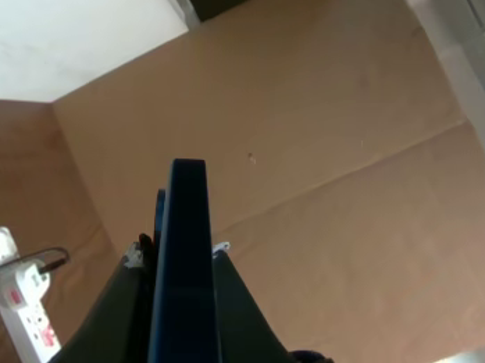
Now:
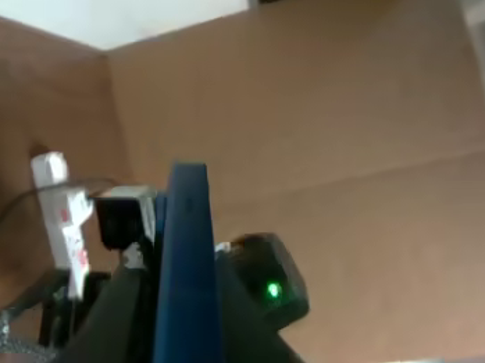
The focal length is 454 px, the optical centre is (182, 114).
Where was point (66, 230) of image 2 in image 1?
[21, 312]
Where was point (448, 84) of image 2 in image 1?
[403, 66]
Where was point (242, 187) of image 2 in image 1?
[219, 214]
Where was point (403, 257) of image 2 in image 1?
[399, 254]
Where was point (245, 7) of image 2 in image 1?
[185, 30]
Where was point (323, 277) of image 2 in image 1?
[322, 292]
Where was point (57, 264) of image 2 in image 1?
[19, 353]
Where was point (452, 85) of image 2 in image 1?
[408, 67]
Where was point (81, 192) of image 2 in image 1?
[32, 267]
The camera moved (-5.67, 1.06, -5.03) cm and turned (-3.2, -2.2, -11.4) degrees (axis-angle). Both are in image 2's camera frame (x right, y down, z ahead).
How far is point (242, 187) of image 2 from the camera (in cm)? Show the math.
Same point in image 1: (219, 214)
Lens distortion: small
With the camera's turn undone = (219, 214) rotated by (3.2, 2.2, 11.4) degrees = (218, 195)
Shift in x = 218 - 242 = -24 px
Pixels from centre = 218 - 182 = 36 px
Depth = (focal length * move right - pixels from centre * move ahead) / shift = (454 * (-5.67) - 36 * (-5.03)) / (-24) = (-2574.18 - (-181.08)) / (-24) = -2393.1 / (-24) = 99.7 cm
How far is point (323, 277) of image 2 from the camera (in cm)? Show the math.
Same point in image 1: (322, 292)
Lens distortion: small
With the camera's turn undone = (322, 292) rotated by (3.2, 2.2, 11.4) degrees = (303, 291)
Shift in x = 303 - 323 = -20 px
Pixels from centre = 303 - 182 = 121 px
Depth = (focal length * move right - pixels from centre * move ahead) / shift = (454 * (-5.67) - 121 * (-5.03)) / (-20) = (-2574.18 - (-608.63)) / (-20) = -1965.55 / (-20) = 98.3 cm
